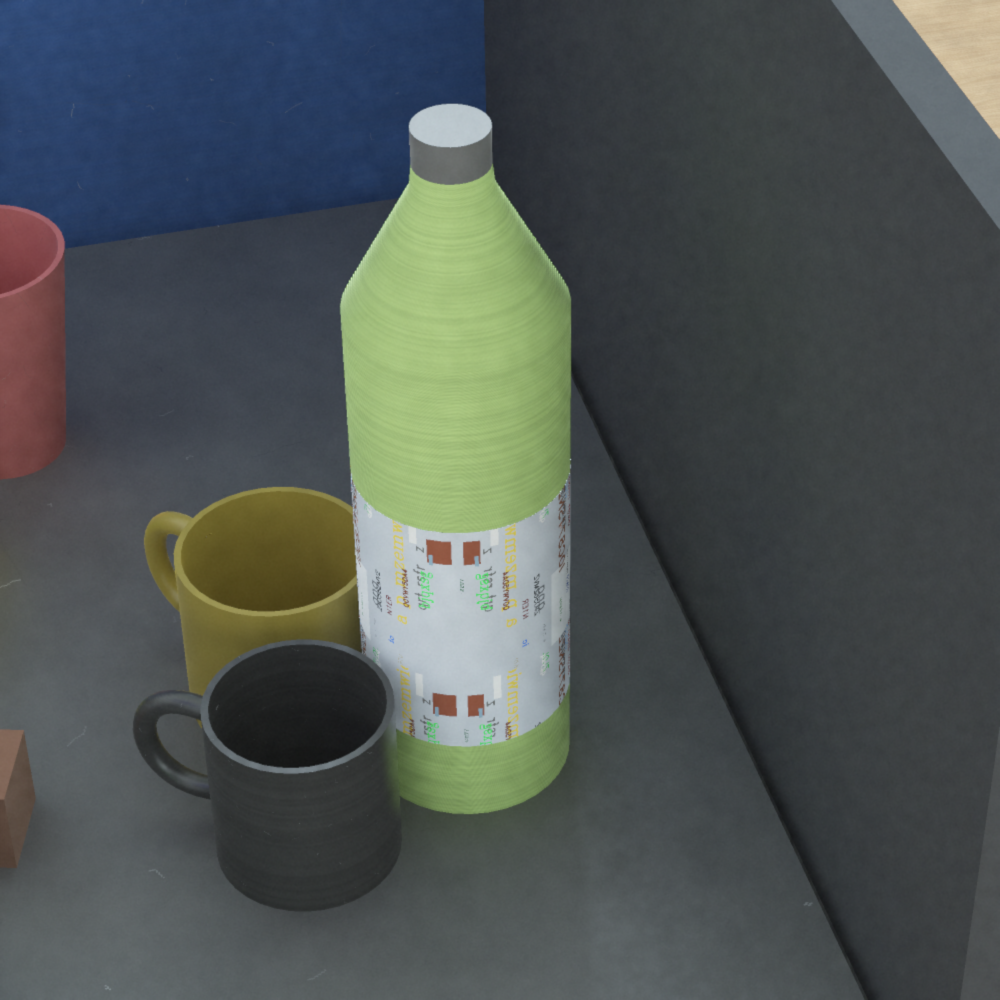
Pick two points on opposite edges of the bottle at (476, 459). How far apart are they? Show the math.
Actual size ≈ 8.6 cm
Edges: (350, 459), (570, 459)
Size in pixels = 570 − 350 = 220 px
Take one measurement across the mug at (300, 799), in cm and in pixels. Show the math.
Actual size ≈ 11.0 cm
Edges: (237, 657), (347, 902)
Size in pixels = √((347 − 237)² + (902 − 657)²) = 269 px
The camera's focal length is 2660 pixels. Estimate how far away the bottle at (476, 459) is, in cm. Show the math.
Distance = focal length × actual size ÷ size in pixels = 2660 × 8.6 ÷ 220 = 104.0 cm
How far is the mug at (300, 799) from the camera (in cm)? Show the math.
Distance = focal length × actual size ÷ size in pixels = 2660 × 11.0 ÷ 269 = 108.8 cm
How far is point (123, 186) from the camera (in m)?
1.465
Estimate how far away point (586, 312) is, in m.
1.338
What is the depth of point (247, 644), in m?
1.114
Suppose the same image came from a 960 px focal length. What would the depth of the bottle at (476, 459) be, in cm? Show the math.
Distance = focal length × actual size ÷ size in pixels = 960 × 8.6 ÷ 220 = 37.5 cm
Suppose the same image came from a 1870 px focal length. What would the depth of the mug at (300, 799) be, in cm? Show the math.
Distance = focal length × actual size ÷ size in pixels = 1870 × 11.0 ÷ 269 = 76.5 cm
